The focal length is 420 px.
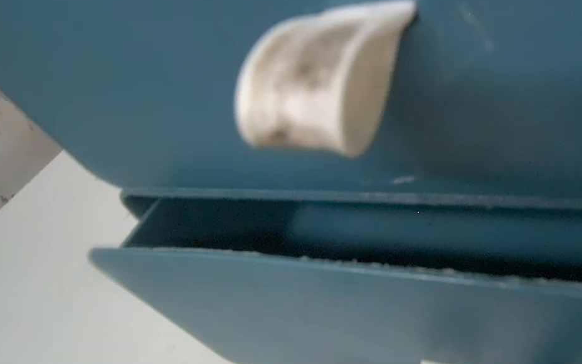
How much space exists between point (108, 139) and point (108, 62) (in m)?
0.022

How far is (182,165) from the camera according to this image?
0.326 ft

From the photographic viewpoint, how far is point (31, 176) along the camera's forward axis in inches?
23.65

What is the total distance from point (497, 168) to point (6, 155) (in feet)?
2.078

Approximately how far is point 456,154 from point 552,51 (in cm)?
2.1

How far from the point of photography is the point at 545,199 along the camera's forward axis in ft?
0.197

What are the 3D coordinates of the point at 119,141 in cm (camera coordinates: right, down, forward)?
(-3.5, -0.8, 10.3)

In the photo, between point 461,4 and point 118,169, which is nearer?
point 461,4

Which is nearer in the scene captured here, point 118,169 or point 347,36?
point 347,36

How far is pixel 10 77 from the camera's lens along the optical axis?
0.102 metres

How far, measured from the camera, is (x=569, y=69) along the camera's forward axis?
0.046m

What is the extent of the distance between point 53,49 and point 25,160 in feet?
1.882

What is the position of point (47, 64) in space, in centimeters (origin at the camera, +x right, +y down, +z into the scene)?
(-4.4, -2.1, 9.4)

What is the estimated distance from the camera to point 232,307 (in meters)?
0.123

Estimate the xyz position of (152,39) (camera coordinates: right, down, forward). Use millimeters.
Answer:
(-22, -22, 78)

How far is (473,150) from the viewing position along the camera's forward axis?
0.060 meters

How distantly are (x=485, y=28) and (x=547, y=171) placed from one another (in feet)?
0.076

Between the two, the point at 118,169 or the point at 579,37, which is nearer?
the point at 579,37

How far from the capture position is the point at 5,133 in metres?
0.589

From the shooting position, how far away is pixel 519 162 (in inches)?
2.25
